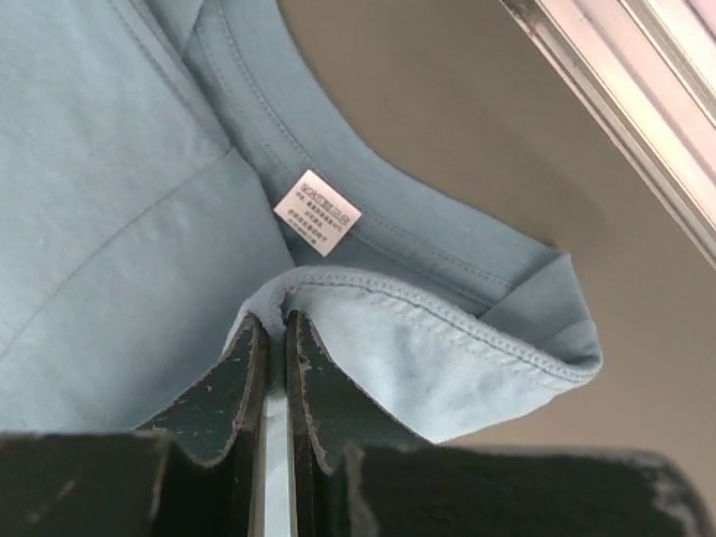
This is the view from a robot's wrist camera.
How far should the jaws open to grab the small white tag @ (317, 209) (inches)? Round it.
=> 1 inch
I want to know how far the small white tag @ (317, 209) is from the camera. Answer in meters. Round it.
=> 0.21 meters
